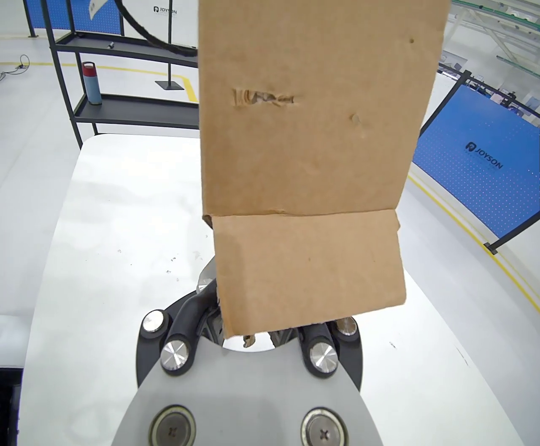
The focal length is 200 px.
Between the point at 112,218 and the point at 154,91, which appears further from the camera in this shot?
the point at 154,91

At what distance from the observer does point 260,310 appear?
61 mm

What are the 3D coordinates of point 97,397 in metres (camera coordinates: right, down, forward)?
(-0.155, 0.168, 0.192)

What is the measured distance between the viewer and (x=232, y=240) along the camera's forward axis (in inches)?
2.54

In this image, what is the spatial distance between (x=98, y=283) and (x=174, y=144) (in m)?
0.357

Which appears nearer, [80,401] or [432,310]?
[80,401]

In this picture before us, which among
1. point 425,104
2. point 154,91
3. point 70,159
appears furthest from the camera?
point 154,91

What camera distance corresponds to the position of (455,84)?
1853 millimetres

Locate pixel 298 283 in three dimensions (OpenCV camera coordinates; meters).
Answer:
(0.013, 0.019, 0.064)

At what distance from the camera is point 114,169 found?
396mm

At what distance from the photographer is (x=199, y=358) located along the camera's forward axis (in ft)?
0.206

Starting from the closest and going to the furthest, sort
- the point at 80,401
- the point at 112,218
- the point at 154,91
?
the point at 80,401, the point at 112,218, the point at 154,91

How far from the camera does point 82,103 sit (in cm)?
116.4

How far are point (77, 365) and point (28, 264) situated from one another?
1.055m

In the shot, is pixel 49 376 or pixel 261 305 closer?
pixel 261 305

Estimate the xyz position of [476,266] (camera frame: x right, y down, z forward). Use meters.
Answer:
(1.878, 0.352, 1.589)

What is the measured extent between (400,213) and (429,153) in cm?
104.9

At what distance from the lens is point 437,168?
84.17 inches

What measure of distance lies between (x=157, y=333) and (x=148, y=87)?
2941mm

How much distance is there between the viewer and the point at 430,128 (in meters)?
2.127

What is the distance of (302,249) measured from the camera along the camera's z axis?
2.57 inches

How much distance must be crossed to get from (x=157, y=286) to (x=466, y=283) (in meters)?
2.116

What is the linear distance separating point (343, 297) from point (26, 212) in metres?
1.554
